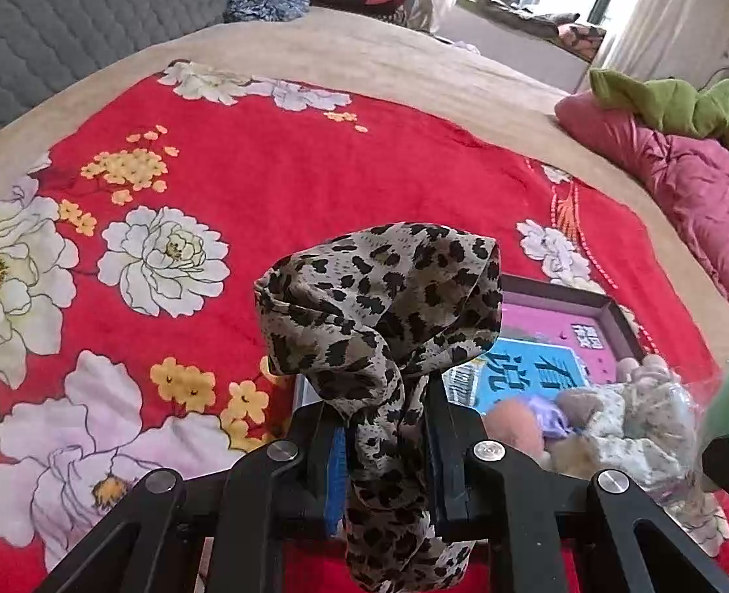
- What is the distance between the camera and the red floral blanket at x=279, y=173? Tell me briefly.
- In camera coordinates, the red floral blanket at x=279, y=173 has a depth of 15.6 inches.
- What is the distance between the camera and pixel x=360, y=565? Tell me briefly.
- In camera coordinates, pixel x=360, y=565 has a depth of 4.0 inches.
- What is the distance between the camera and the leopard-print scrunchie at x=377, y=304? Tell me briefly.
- In camera coordinates, the leopard-print scrunchie at x=377, y=304 has a depth of 4.0 inches.
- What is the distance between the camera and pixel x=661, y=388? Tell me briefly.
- In camera coordinates, pixel x=661, y=388 has a depth of 8.5 inches.
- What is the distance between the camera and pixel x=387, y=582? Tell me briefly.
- In camera coordinates, pixel x=387, y=582 has a depth of 3.9 inches.
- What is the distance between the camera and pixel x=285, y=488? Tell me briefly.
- In camera coordinates, pixel x=285, y=488 has a depth of 2.9 inches.
